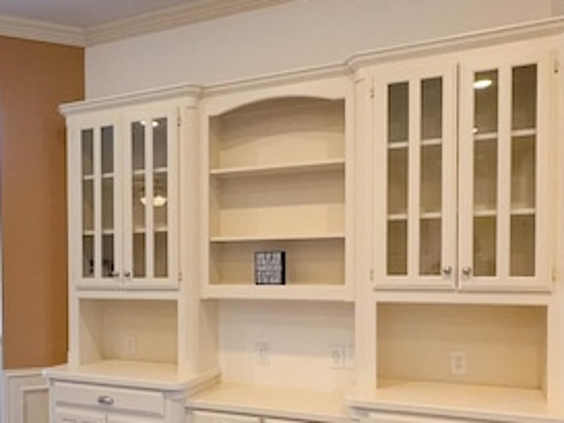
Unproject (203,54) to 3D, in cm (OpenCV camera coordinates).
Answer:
(-49, -92, 369)

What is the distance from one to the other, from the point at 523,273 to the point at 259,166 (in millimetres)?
1369

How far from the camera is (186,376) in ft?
10.1

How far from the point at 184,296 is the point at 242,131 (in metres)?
0.99

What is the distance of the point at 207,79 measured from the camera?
3640 mm

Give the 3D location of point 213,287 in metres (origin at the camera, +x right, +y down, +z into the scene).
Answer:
(-0.38, 0.42, 3.23)

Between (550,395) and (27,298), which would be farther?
(27,298)

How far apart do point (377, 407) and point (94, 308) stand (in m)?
1.86

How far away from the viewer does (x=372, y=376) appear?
2862 millimetres

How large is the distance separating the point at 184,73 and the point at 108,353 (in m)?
1.81

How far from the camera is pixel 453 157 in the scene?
2822 mm

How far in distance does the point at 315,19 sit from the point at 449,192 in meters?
1.30

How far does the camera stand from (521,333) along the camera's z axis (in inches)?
120

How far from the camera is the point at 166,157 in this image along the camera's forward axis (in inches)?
129

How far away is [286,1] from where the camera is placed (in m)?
3.55

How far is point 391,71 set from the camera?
9.65 ft

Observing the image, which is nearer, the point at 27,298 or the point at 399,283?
the point at 399,283

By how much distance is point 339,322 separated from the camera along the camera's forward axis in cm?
329

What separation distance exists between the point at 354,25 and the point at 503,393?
1977 mm

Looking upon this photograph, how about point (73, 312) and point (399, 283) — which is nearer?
point (399, 283)

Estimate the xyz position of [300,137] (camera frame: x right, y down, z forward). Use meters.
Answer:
(0.07, -0.39, 3.41)
